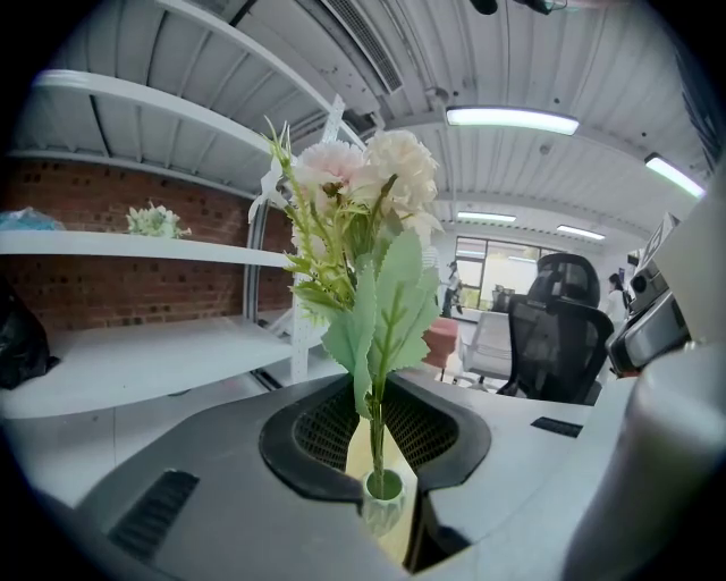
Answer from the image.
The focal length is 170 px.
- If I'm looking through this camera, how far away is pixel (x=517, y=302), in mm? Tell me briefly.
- Pixel (x=517, y=302) appears at a camera distance of 604 mm.
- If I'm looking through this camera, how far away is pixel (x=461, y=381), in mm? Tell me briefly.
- Pixel (x=461, y=381) appears at a camera distance of 1602 mm.
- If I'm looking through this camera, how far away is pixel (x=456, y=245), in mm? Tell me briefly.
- Pixel (x=456, y=245) appears at a camera distance of 4988 mm.
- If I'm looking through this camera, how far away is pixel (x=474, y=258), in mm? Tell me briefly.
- Pixel (x=474, y=258) appears at a camera distance of 4806 mm.
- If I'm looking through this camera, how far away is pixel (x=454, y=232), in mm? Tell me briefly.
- Pixel (x=454, y=232) appears at a camera distance of 4952 mm.
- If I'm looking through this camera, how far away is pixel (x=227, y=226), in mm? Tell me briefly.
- Pixel (x=227, y=226) appears at a camera distance of 913 mm.
